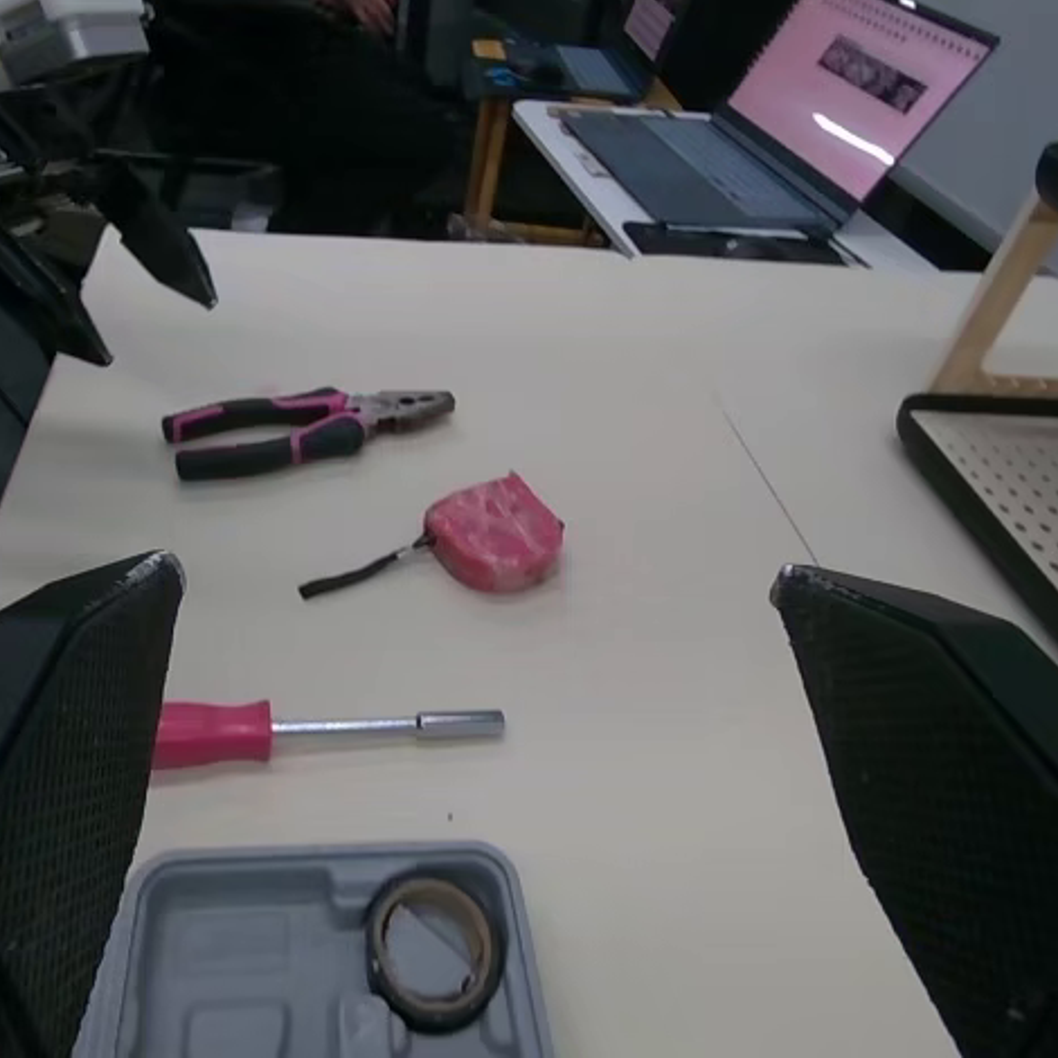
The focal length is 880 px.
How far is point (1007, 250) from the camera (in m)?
0.47
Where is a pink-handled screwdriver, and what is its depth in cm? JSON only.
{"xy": [194, 732], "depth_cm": 30.7}
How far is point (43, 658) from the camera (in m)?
0.07
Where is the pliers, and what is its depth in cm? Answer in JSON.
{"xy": [334, 417], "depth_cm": 45.4}
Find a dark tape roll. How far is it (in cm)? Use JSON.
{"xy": [428, 1014], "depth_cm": 24.7}
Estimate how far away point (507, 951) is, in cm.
25.9
